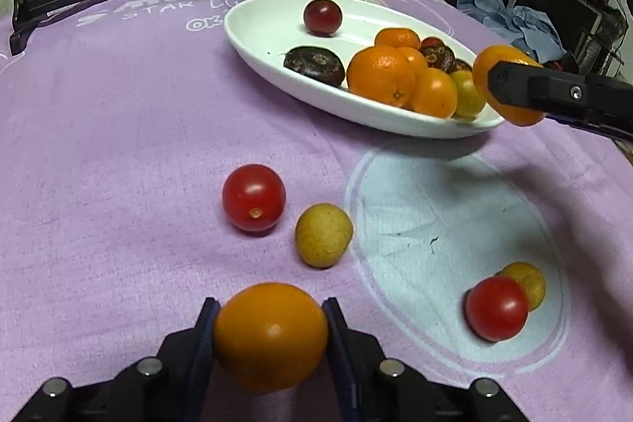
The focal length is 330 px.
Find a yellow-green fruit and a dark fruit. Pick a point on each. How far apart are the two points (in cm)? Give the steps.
Yellow-green fruit: at (323, 229), depth ≈ 13.0 cm
Dark fruit: at (323, 16), depth ≈ 25.8 cm
Gap across the image ≈ 19.7 cm
Depth gap = 25.8 - 13.0 = 12.8 cm
Distance = sqrt(gap across the image^2 + depth gap^2) = sqrt(19.7^2 + 12.8^2) = 23.5 cm
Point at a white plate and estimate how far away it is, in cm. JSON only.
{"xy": [262, 27], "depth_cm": 25.7}
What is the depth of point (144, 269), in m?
0.132
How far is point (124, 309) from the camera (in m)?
0.121
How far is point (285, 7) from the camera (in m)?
0.281
